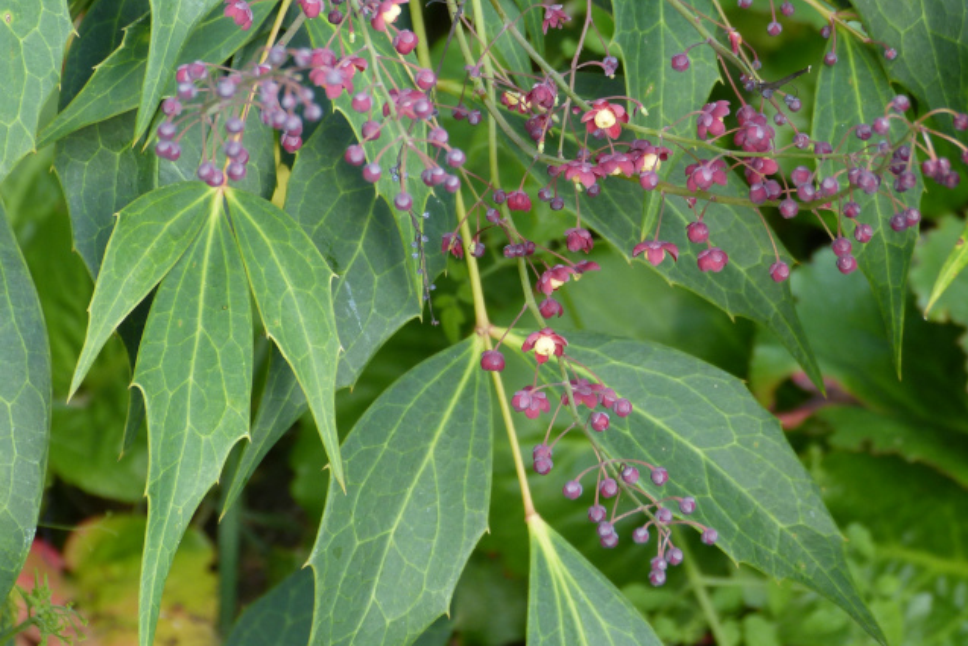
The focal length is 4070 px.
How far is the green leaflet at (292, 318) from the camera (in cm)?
98.0
